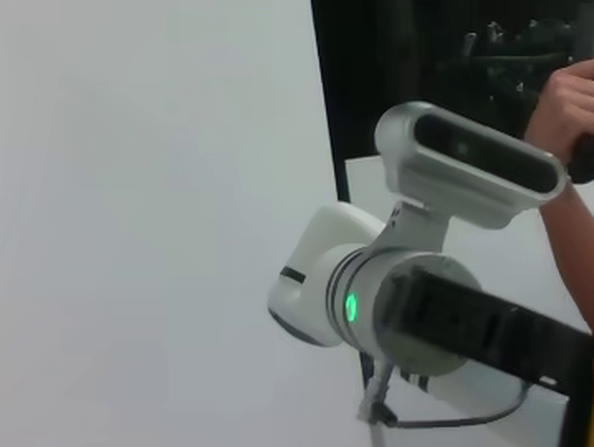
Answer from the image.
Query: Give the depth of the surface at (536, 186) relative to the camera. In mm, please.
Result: Roughly 524 millimeters.
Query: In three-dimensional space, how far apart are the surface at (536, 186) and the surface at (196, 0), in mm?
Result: Roughly 588 millimeters in a straight line.
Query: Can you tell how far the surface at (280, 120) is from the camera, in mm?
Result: Maybe 967 millimeters.
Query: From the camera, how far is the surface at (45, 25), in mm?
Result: Approximately 1010 millimeters.
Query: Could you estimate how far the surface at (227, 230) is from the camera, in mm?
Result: I'd say 922 millimeters.
